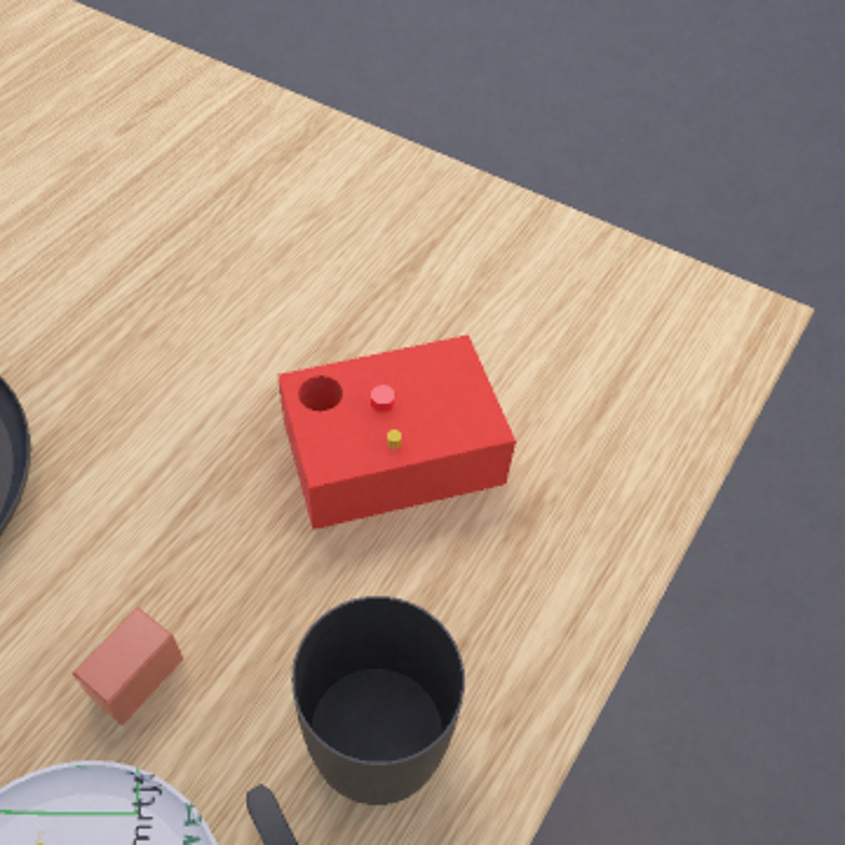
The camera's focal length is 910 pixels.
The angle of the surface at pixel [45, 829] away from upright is 90 deg.
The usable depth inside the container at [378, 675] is 8.6 cm.
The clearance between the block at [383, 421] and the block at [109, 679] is 11.0 cm.
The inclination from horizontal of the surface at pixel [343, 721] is 0 deg.
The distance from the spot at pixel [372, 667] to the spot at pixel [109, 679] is 14.3 cm.
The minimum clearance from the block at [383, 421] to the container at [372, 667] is 9.3 cm.
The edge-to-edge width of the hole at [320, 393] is 2.8 cm.
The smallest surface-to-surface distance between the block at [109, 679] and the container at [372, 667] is 7.8 cm.
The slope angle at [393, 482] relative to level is 89 deg.
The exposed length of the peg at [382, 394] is 0.9 cm.
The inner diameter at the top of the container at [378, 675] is 7.8 cm.
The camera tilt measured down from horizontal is 54 deg.
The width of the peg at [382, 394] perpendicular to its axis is 1.5 cm.
